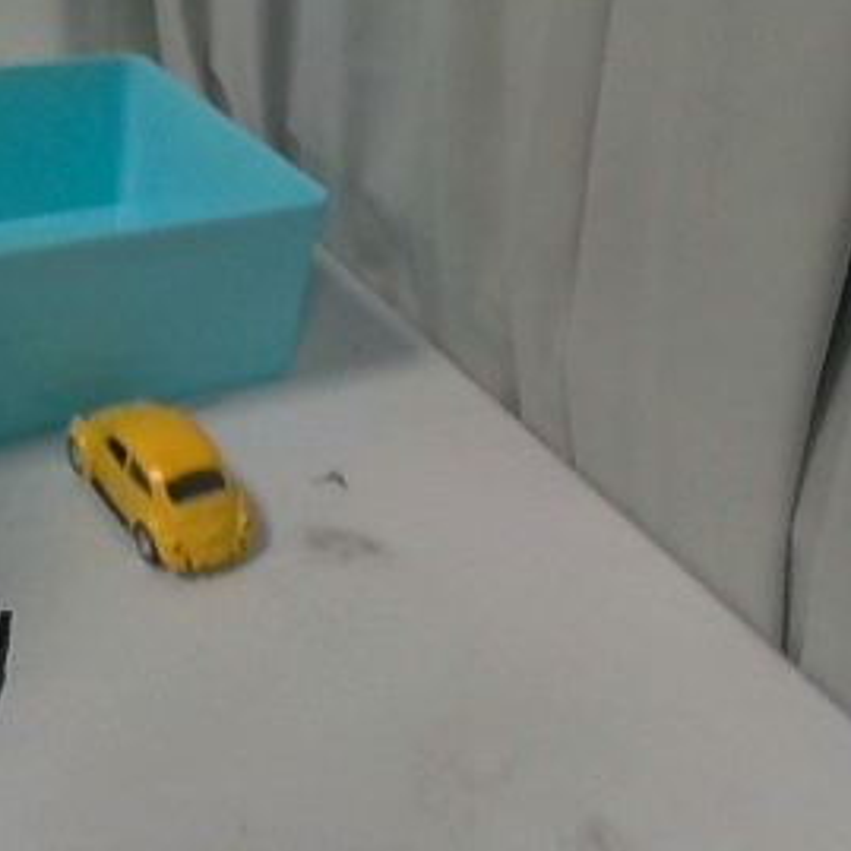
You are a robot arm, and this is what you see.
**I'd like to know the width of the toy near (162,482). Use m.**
About 0.049 m across.

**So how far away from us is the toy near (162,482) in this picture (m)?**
0.501 m, roughly.

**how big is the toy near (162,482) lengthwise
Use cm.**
Roughly 8.5 cm.

